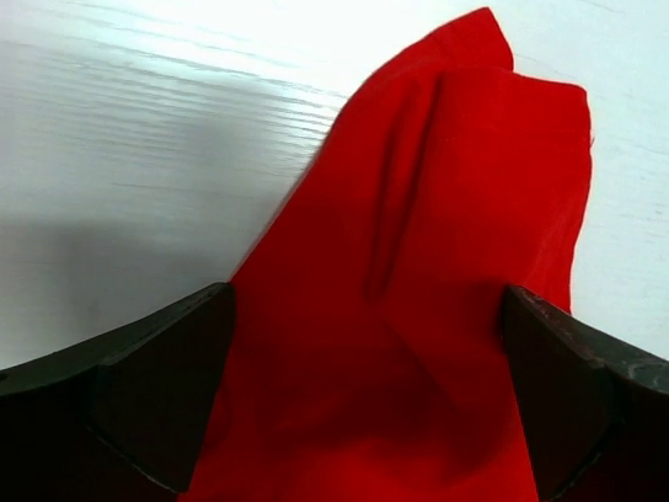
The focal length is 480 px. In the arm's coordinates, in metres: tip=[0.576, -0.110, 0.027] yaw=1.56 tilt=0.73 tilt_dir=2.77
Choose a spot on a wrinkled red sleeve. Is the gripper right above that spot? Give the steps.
Wrinkled red sleeve: pixel (453, 187)
Where the gripper would land: (361, 291)
Error right in the picture ≈ 0.029 m
Error up in the picture ≈ 0.032 m
Picture right, in the arm's axes = (cos(yaw), sin(yaw)) = (cos(1.56), sin(1.56)) = (0.011, 1.000)
Picture up, in the arm's axes = (-sin(yaw), cos(yaw)) = (-1.000, 0.011)
Move = error right * picture right + error up * picture up = 0.029 * (0.011, 1.000) + 0.032 * (-1.000, 0.011) = (-0.032, 0.029) m
Target = tip + move = (0.576, -0.110) + (-0.032, 0.029) = (0.544, -0.081) m
Distance to move = sqrt((-0.032)^2 + 0.029^2) = 0.043 m
Lined up (within 0.02 m)? 0.043 >= 0.02, so no
